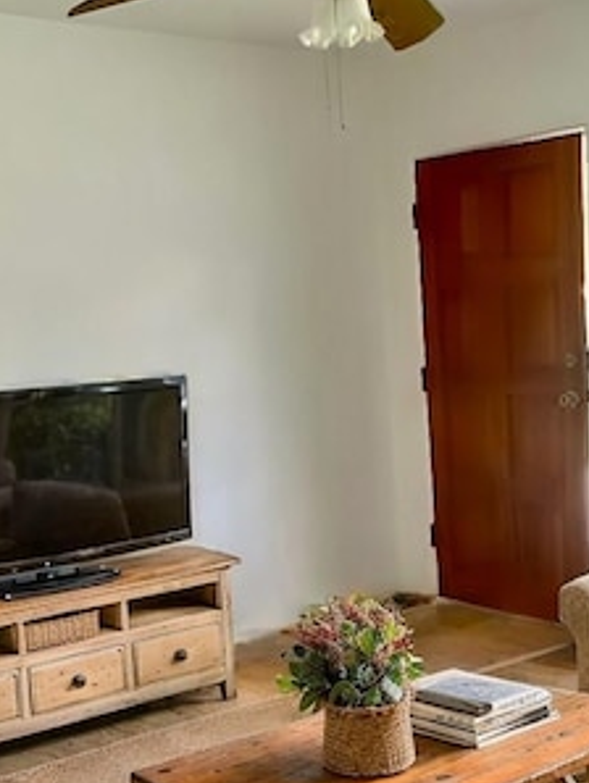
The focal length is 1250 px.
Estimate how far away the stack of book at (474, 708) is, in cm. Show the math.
Edges: (412, 687), (553, 715)
True span ≈ 33.5 cm
Span in pixels = √((553 − 412)² + (715 − 687)²) = 144 px
Distance from the camera = focal length × true span ÷ span in pixels = 1250 × 33.5 ÷ 144 = 290.8 cm
